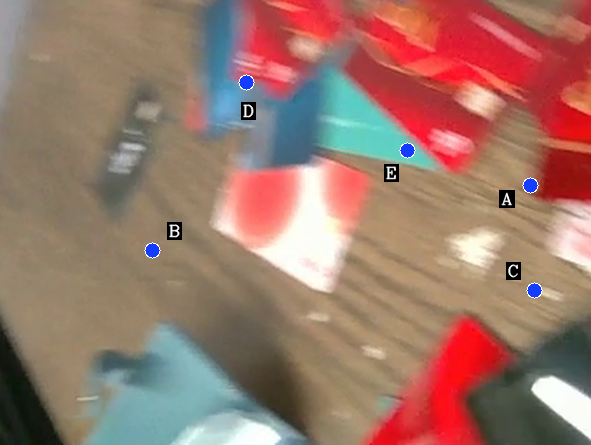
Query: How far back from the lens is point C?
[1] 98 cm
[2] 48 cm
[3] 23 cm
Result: [3] 23 cm
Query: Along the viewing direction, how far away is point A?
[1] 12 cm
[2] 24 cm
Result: [2] 24 cm
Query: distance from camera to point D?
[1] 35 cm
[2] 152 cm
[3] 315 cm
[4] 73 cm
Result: [1] 35 cm
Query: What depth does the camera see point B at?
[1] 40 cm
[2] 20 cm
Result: [1] 40 cm
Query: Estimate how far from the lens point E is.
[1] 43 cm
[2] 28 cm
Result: [2] 28 cm
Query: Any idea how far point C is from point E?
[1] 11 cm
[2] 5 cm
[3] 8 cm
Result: [3] 8 cm
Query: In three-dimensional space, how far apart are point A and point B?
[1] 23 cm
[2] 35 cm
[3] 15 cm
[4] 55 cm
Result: [1] 23 cm
